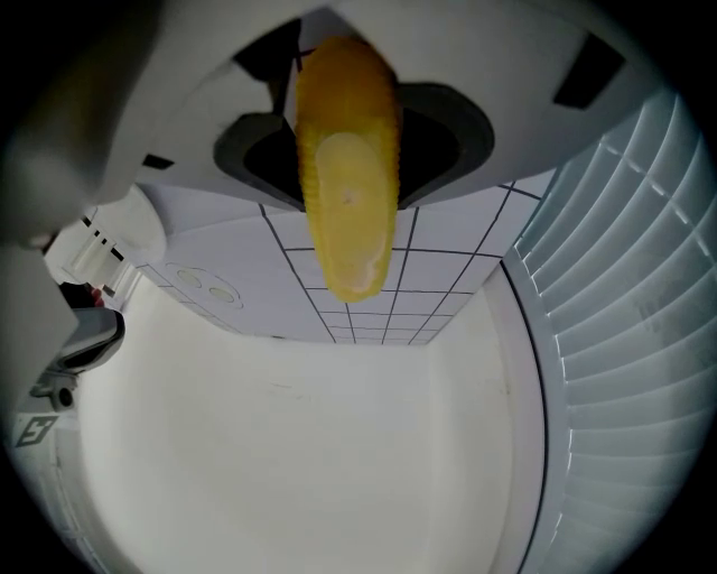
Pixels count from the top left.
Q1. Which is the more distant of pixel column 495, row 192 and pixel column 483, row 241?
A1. Pixel column 483, row 241

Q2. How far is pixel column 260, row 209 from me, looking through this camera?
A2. 11 cm

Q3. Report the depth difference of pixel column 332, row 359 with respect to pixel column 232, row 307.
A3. 11 cm

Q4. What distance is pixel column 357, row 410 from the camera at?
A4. 33 cm

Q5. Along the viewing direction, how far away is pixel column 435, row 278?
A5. 17 cm

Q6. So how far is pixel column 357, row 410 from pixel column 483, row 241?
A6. 39 cm

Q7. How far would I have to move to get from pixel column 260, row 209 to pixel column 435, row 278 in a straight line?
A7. 18 cm

